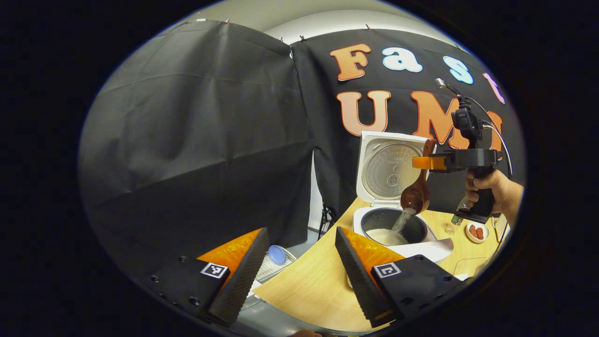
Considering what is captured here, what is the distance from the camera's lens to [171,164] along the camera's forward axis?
0.343 meters

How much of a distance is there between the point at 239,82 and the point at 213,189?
54.2 centimetres

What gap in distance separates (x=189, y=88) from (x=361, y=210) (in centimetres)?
76.5

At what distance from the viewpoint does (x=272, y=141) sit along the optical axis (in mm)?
710

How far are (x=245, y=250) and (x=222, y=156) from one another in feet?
1.584

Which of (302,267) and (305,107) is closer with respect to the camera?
(302,267)

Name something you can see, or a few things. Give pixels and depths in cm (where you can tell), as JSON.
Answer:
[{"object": "white rice cooker", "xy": [423, 246]}, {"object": "wooden spoon", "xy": [415, 195]}, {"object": "table", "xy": [318, 285]}, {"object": "blue lid", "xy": [276, 256], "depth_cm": 101.5}]

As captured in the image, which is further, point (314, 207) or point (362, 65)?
point (314, 207)

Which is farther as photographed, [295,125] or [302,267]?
[295,125]

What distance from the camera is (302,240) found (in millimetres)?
1269

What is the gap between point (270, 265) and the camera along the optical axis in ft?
3.135

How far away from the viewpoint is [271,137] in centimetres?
70.4

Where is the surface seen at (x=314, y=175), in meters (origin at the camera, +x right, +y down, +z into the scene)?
(0.112, 0.044, 1.105)

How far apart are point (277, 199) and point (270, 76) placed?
32.40 inches

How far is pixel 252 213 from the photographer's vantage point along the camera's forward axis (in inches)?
27.73

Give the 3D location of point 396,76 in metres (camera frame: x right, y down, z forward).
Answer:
(0.516, -0.566, 0.517)

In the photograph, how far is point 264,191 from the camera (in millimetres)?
729

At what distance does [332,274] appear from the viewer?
12.86 inches
